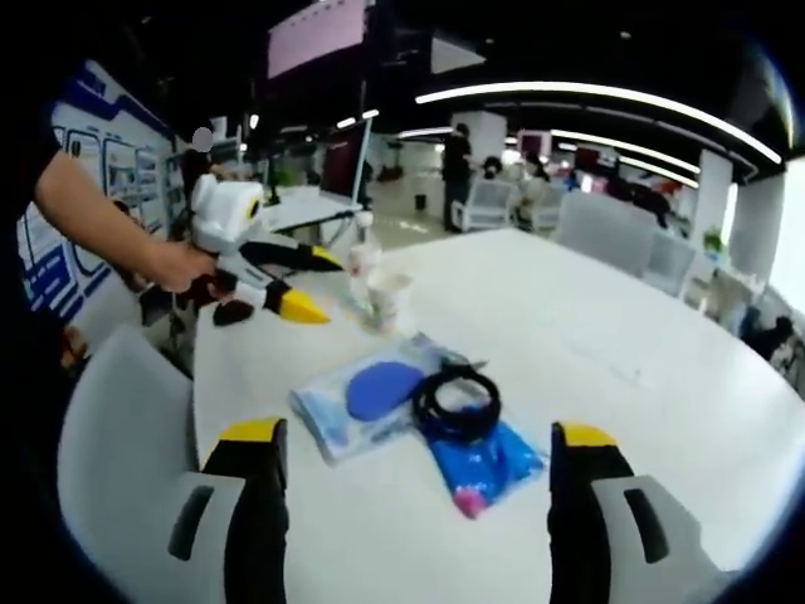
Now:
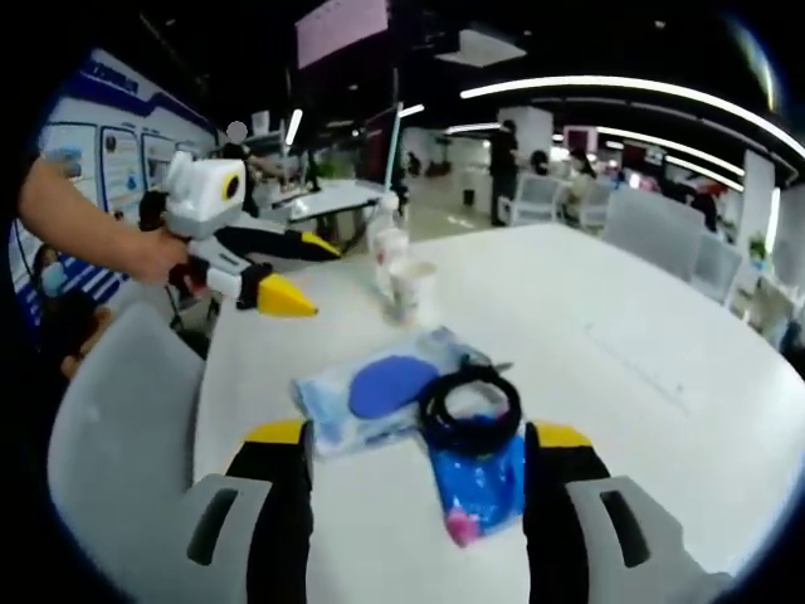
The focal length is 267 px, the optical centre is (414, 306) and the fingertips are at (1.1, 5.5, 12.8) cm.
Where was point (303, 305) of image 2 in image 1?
[317, 314]
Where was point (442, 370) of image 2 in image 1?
[426, 372]
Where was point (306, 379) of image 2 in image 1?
[303, 390]
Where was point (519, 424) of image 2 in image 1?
[499, 413]
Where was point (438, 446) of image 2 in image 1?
[435, 437]
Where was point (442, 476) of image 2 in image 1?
[443, 462]
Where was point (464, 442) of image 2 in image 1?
[458, 431]
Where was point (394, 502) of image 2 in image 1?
[406, 490]
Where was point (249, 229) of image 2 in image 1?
[266, 244]
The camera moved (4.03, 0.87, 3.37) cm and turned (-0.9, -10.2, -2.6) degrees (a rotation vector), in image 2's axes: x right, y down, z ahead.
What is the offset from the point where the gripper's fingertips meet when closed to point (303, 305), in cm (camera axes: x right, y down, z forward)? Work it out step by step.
In image 1: (317, 314)
Lens distortion: small
With the camera's turn undone = (317, 314) rotated by (0.9, 10.2, 2.6) degrees = (368, 306)
Disparity in x = 368 - 303 = 65 px
Pixels from centre = 368 - 414 = -46 px
Depth = (focal length * move right - pixels from centre * move ahead) / disparity = (267 * 4.03 - (-46) * 3.37) / 65 = (1076.01 - (-155.02)) / 65 = 1231.03 / 65 = 18.9 cm
Right of the camera ~ -8.3 cm
Down from the camera ~ -0.1 cm
Offset = (right, down, depth) - fingertips = (-8.3, -0.1, 18.9) - (1.1, 5.5, 12.8) = (-9.4, -5.6, 6.1) cm
Is that point where the fingertips would close? no
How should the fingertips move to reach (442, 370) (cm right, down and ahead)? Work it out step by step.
In image 1: (426, 372)
Lens distortion: small
With the camera's turn undone = (426, 372) rotated by (0.9, 10.2, 2.6) degrees = (471, 371)
Disparity in x = 471 - 442 = 29 px
Pixels from centre = 471 - 414 = 57 px
Depth = (focal length * move right - pixels from centre * move ahead) / disparity = (267 * 4.03 - 57 * 3.37) / 29 = (1076.01 - 192.09) / 29 = 883.92 / 29 = 30.5 cm
Right of the camera ~ 3.3 cm
Down from the camera ~ 7.5 cm
Offset = (right, down, depth) - fingertips = (3.3, 7.5, 30.5) - (1.1, 5.5, 12.8) = (2.2, 2.0, 17.7) cm
Is that point where the fingertips would close? no
